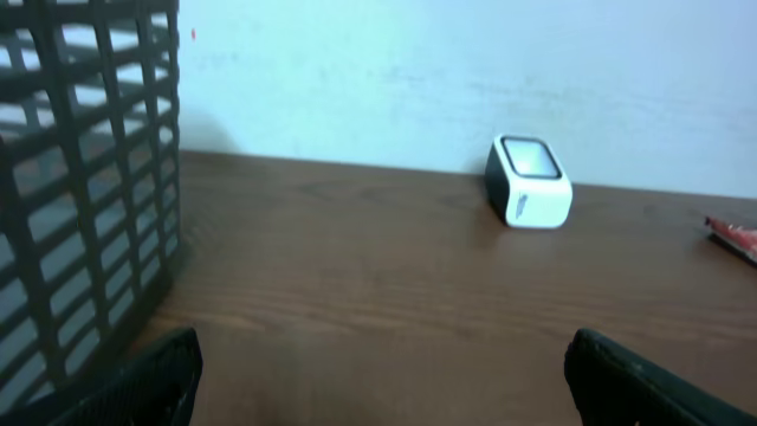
Does the grey slatted basket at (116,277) appear on the left or right relative to the tool tip? Reply in plain English.

Aligning the TCP with the grey slatted basket requires a shift to the left.

How far does the TCP still need to travel forward to reach the level of the grey slatted basket (mm)? Reply in plain English.

Measured along the approach axis, the fingertips are short of the grey slatted basket by 130 mm.

